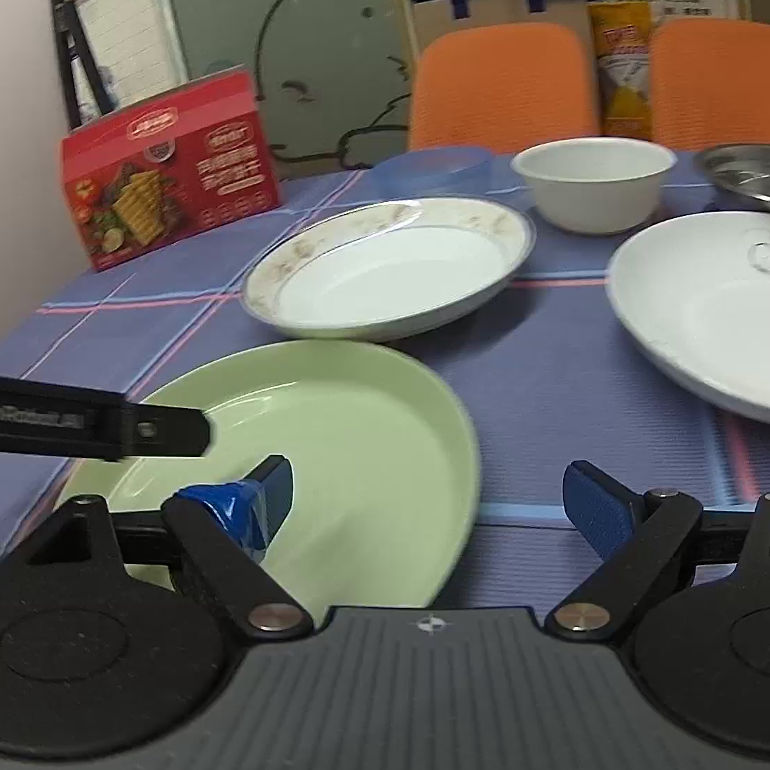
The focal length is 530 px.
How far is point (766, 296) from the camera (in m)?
0.245
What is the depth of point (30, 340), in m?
0.383
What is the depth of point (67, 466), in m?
0.225
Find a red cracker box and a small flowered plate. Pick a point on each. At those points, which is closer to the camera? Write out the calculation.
Red cracker box: pixel (172, 166), depth ≈ 47.4 cm
Small flowered plate: pixel (401, 267), depth ≈ 34.1 cm
Depths: 34.1 < 47.4
Closer: small flowered plate
